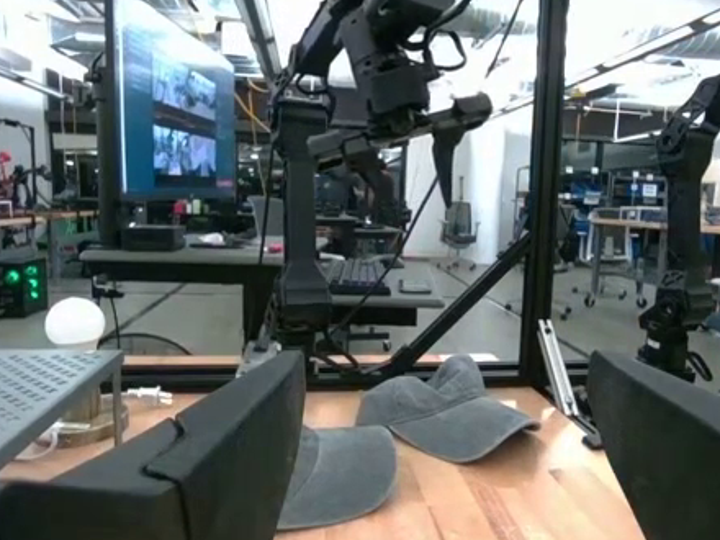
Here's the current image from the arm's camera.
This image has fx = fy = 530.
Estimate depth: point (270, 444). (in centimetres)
About 8.6cm.
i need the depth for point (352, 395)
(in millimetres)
About 752mm.
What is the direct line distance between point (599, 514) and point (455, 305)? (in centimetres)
About 37.0cm.
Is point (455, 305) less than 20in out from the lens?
No.
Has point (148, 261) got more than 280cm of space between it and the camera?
No.
